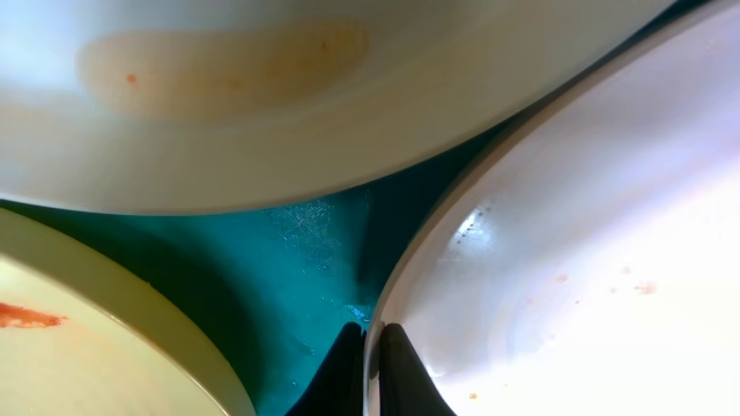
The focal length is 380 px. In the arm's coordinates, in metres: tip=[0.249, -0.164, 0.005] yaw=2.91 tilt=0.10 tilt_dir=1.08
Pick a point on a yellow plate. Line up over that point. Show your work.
Yellow plate: at (106, 354)
Where the gripper would land: (369, 304)
Offset right in the picture: about -0.079 m
Offset up in the picture: about -0.018 m
Picture right, in the arm's axes = (cos(yaw), sin(yaw)) = (cos(2.91), sin(2.91)) = (-0.973, 0.230)
Picture up, in the arm's axes = (-sin(yaw), cos(yaw)) = (-0.230, -0.973)
Move = offset right * picture right + offset up * picture up = -0.079 * (-0.973, 0.230) + (-0.018) * (-0.230, -0.973) = (0.081, -0.001) m
New position = tip + move = (0.249, -0.164) + (0.081, -0.001) = (0.330, -0.165) m
Distance to move = sqrt(0.081^2 + (-0.001)^2) = 0.081 m
Lined up to begin with (within 0.02 m)? 0.081 >= 0.02, so no
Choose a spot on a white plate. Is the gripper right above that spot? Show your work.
White plate: at (191, 105)
Where the gripper would land: (369, 304)
Offset right in the picture: about -0.034 m
Offset up in the picture: about 0.058 m
Picture right, in the arm's axes = (cos(yaw), sin(yaw)) = (cos(2.91), sin(2.91)) = (-0.973, 0.230)
Picture up, in the arm's axes = (-sin(yaw), cos(yaw)) = (-0.230, -0.973)
Move = offset right * picture right + offset up * picture up = -0.034 * (-0.973, 0.230) + 0.058 * (-0.230, -0.973) = (0.020, -0.064) m
New position = tip + move = (0.249, -0.164) + (0.020, -0.064) = (0.269, -0.228) m
Distance to move = sqrt(0.020^2 + (-0.064)^2) = 0.067 m
Lined up (within 0.02 m)? 0.067 >= 0.02, so no
